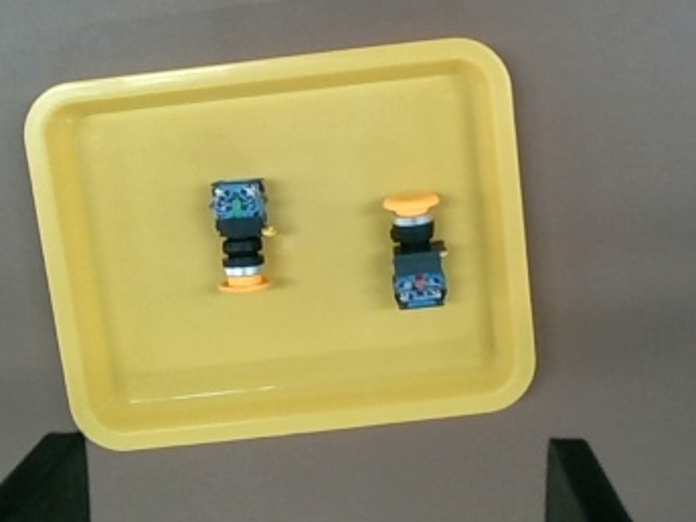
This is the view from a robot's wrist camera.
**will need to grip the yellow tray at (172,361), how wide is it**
334 mm

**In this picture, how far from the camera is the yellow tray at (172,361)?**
584 mm

